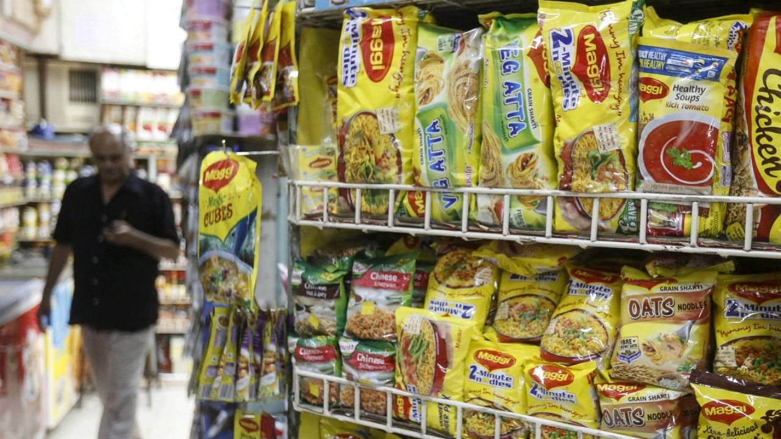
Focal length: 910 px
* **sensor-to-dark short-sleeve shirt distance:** 3.95m.
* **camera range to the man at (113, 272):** 3.95m.
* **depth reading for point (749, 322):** 2.25m.
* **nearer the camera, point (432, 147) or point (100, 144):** Point (432, 147).
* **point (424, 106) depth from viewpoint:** 2.39m.
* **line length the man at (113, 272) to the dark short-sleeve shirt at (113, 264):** 0.03m.
